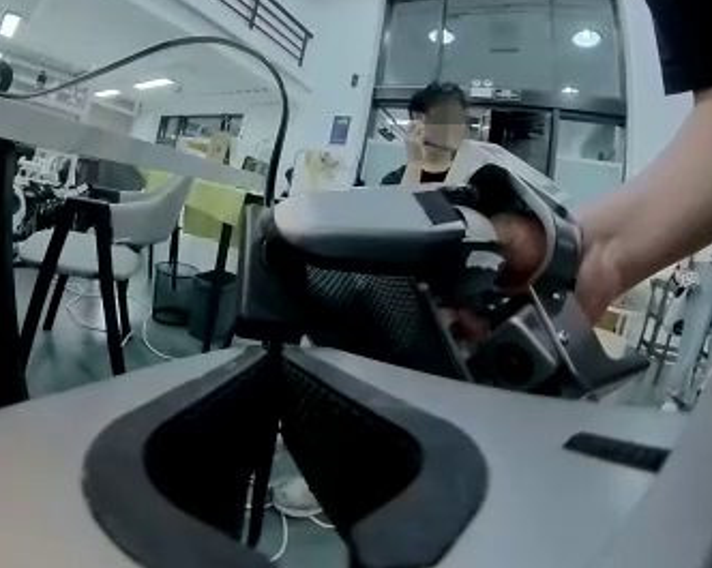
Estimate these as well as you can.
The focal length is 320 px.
Q: Tell me how far into the scene the spot at pixel column 500, row 73 sits, measured from the camera. Give it in centimetres. Round it. Answer in JSON.
A: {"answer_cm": 368}
Q: Straight-line distance, the spot at pixel column 500, row 73 to the spot at pixel column 9, row 253? Give it in centimetres. Round it. Answer in JSON.
A: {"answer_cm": 493}
Q: Now determine: the spot at pixel column 539, row 5 or the spot at pixel column 288, row 234, which is farther from the camera? Answer in JSON.
A: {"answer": "spot at pixel column 539, row 5"}
Q: Guess how far the spot at pixel column 9, row 253 is from the lens. Give it in centimetres. Round it. Answer in JSON.
A: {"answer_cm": 18}
